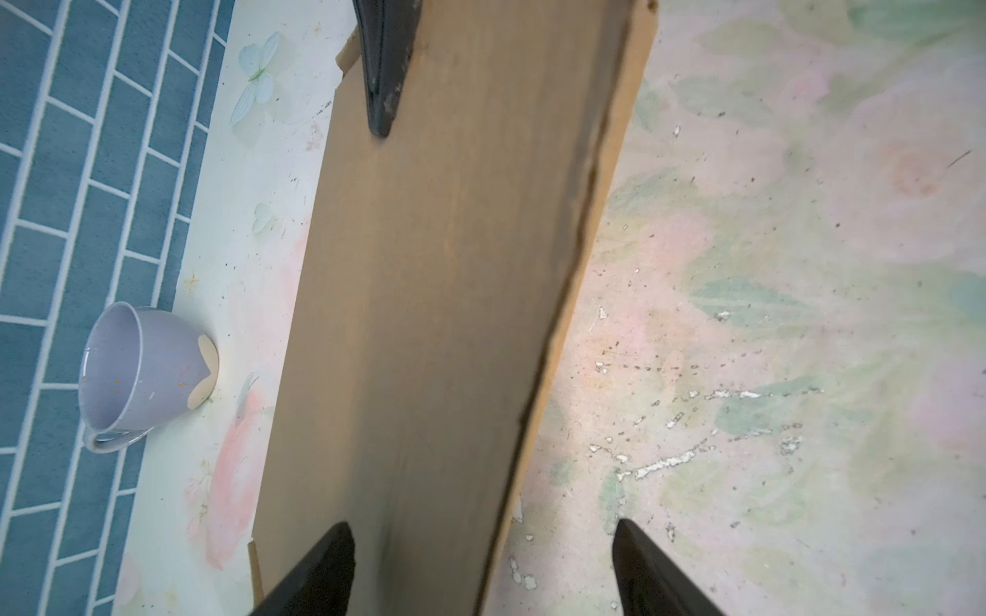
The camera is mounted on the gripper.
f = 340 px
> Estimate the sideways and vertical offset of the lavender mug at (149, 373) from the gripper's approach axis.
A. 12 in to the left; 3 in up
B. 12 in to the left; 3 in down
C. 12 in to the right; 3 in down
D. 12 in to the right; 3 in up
B.
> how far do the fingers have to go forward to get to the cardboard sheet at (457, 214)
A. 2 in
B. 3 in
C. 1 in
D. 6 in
C.
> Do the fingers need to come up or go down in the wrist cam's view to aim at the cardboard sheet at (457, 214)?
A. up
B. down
A.
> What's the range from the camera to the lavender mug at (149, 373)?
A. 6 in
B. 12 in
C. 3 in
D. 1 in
B.
